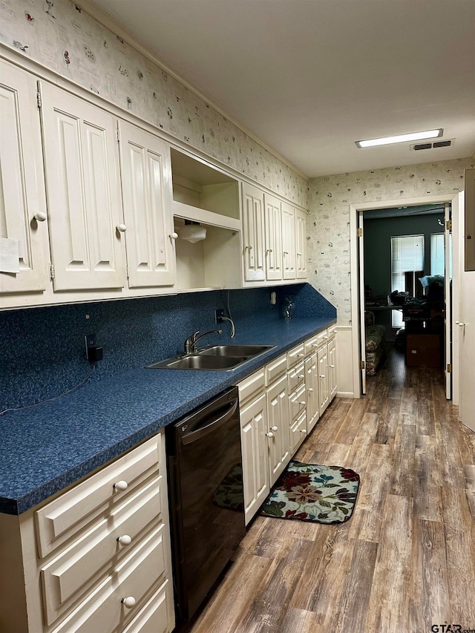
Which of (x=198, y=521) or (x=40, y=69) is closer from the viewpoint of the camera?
(x=40, y=69)

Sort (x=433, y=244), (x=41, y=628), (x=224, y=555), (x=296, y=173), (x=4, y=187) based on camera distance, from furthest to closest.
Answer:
(x=433, y=244), (x=296, y=173), (x=224, y=555), (x=4, y=187), (x=41, y=628)

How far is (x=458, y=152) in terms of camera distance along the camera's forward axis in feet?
13.9

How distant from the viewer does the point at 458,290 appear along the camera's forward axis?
177 inches

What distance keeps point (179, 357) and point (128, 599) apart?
1558 millimetres

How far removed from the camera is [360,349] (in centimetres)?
511

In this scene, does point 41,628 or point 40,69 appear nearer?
point 41,628

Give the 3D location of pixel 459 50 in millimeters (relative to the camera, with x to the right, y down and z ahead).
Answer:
(1154, -1388, 2305)

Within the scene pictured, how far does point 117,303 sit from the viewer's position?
7.73 ft

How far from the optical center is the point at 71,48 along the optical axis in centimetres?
169

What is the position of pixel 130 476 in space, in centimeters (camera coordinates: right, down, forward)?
(-35, 52, 144)

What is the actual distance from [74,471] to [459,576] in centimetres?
188

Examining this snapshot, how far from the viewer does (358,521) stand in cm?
256

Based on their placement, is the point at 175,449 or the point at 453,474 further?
the point at 453,474

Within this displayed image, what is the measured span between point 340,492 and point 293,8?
2.69 m

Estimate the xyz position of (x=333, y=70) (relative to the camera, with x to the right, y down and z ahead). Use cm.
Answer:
(54, -138, 248)

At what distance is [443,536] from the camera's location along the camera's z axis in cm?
237

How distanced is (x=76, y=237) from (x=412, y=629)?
2014mm

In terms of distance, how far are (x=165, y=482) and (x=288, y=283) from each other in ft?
9.68

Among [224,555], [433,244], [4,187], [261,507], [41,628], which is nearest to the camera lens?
[41,628]

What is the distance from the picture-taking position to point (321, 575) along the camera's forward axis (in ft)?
6.93

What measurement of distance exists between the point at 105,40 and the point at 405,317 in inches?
271

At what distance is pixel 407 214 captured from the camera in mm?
8500
